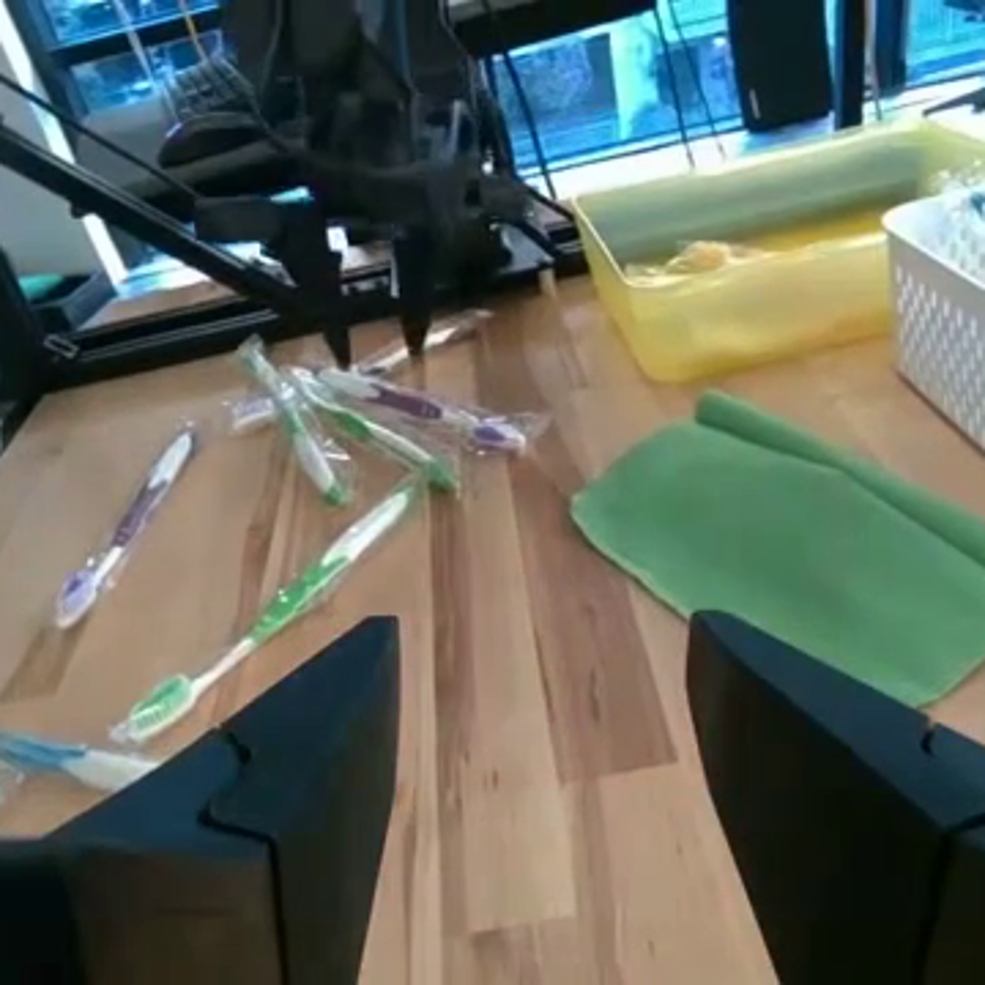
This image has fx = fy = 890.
Measured at the fingertips, my distance to the toothbrush at (173, 696) is 31.7 cm.
